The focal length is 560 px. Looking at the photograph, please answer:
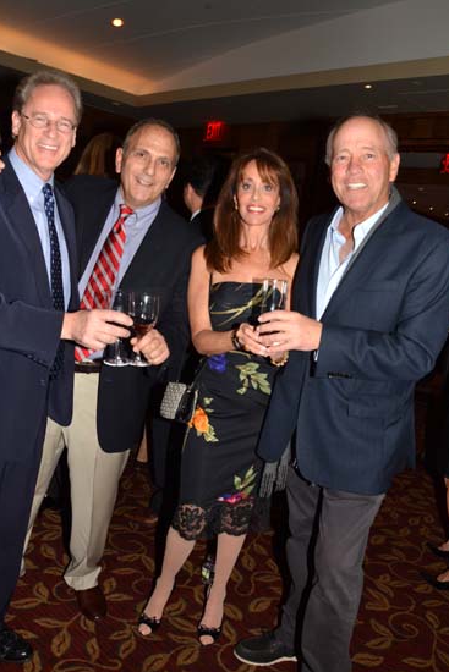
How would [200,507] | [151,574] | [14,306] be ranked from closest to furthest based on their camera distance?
1. [14,306]
2. [200,507]
3. [151,574]

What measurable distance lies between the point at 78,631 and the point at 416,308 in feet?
6.22

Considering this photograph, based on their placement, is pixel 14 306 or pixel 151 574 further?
pixel 151 574

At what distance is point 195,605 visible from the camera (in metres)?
2.63

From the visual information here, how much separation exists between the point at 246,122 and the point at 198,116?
0.82m

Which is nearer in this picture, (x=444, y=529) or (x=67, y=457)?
(x=67, y=457)

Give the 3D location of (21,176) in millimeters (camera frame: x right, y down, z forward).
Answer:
(-684, -538, 1871)

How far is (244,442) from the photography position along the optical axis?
2.23 m

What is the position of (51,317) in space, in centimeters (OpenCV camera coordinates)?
(-53, -6, 171)

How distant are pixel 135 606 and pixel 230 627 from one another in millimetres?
444

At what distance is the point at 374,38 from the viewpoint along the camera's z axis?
6.16m

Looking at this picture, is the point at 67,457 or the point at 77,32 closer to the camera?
the point at 67,457

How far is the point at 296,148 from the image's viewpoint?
29.0 feet

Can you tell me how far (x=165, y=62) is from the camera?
8183mm

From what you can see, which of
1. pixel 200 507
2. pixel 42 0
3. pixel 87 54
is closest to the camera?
pixel 200 507

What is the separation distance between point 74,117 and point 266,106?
273 inches

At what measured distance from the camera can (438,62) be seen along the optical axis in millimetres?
5690

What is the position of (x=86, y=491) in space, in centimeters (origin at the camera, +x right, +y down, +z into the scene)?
(-59, 67, 241)

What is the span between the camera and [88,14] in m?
6.69

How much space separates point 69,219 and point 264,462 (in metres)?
1.20

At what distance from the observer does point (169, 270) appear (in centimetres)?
235

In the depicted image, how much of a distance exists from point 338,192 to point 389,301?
0.42 meters

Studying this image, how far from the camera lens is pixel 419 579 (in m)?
3.19
